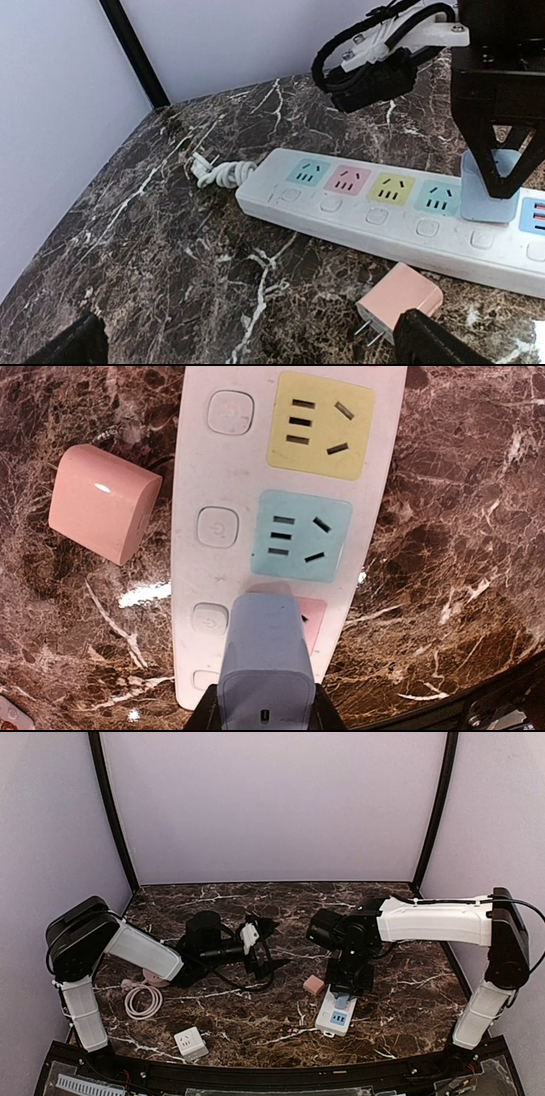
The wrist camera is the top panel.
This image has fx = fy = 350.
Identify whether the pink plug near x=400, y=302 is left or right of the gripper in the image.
Right, judging by the image.
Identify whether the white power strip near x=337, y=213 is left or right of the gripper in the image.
Right, judging by the image.
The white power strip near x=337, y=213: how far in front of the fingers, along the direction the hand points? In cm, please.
About 16.4cm.
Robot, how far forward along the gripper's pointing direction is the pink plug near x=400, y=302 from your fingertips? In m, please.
Something like 0.073m.
